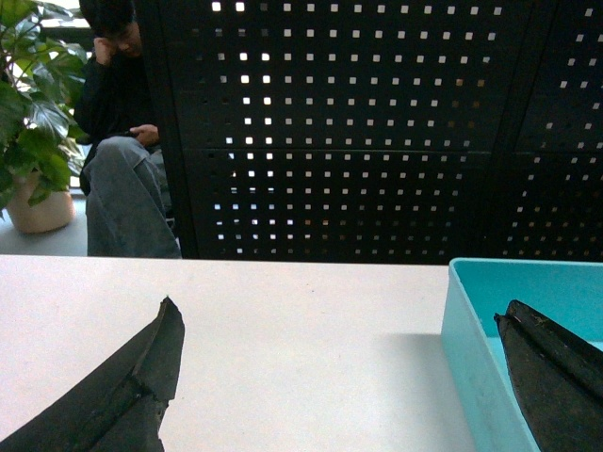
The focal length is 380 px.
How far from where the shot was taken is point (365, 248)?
83.6cm

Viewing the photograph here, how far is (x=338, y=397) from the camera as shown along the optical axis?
1.205 feet

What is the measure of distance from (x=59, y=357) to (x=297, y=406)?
0.260 meters

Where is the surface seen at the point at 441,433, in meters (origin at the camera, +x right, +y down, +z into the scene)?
(0.116, 0.177, 0.336)

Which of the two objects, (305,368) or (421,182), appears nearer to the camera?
(305,368)

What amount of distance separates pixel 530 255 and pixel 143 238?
0.999 metres

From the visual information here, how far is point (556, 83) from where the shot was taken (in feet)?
2.171

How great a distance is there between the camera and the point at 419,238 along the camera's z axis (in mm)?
826

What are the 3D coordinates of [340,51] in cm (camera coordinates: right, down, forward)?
(5.0, -30.4, 62.9)

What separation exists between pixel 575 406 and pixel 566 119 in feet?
2.586

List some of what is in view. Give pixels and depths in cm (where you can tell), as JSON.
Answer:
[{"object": "potted plant", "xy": [33, 123]}, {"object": "seated person", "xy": [118, 160], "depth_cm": 100.6}]

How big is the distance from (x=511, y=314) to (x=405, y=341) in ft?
1.149

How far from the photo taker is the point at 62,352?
41.0cm

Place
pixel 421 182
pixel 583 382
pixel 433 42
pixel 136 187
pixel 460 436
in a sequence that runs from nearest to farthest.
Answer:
1. pixel 583 382
2. pixel 460 436
3. pixel 433 42
4. pixel 421 182
5. pixel 136 187

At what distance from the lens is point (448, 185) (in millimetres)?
761

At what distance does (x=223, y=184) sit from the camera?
0.756 meters

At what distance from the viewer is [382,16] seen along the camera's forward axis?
1.973 ft

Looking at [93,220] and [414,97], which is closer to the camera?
[414,97]
